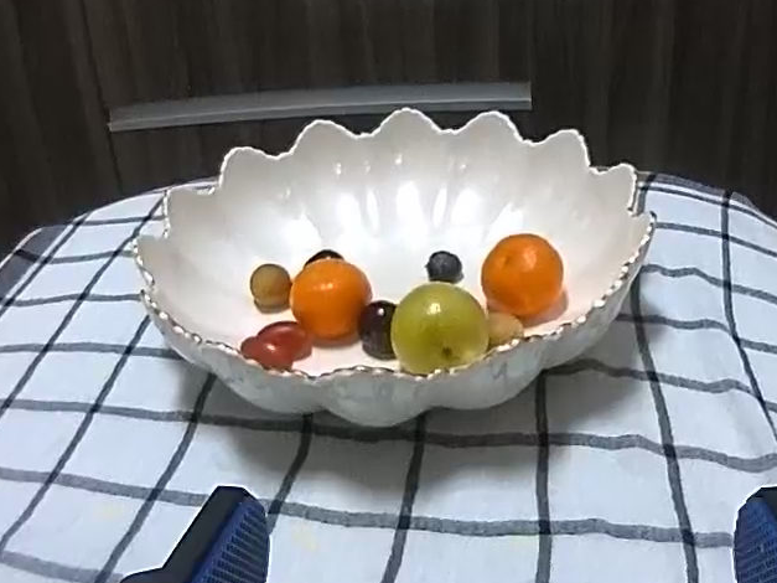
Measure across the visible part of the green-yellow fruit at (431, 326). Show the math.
Real size ≈ 4.7 cm
Edges: (390, 336), (486, 315)
Apparent size = √((486 - 390)² + (336 - 315)²) = 98 px
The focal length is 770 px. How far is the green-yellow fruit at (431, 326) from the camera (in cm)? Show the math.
Distance from the camera = focal length × real size / apparent size = 770 × 4.7 / 98 = 36.9 cm
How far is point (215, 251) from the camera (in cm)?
44.3
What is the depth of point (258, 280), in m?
0.42
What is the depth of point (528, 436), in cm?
35.2
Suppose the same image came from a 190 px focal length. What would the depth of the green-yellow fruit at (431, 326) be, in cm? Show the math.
Distance from the camera = focal length × real size / apparent size = 190 × 4.7 / 98 = 9.1 cm
